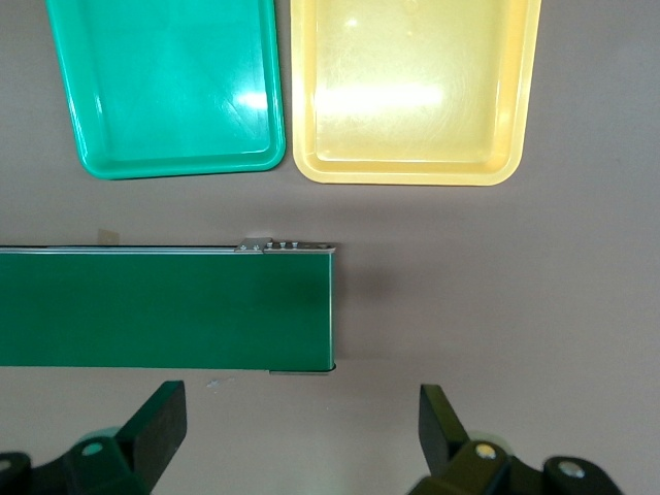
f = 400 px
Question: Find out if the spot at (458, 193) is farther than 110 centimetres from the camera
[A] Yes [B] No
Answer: B

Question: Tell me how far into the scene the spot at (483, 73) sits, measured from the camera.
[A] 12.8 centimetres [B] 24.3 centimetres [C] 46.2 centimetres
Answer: C

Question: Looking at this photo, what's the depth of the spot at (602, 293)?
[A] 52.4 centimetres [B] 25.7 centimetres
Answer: A

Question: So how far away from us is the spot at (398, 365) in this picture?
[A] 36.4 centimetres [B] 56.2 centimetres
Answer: B

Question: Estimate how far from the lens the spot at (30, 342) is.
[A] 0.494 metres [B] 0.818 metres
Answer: A

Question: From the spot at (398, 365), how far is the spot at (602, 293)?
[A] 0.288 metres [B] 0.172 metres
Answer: A

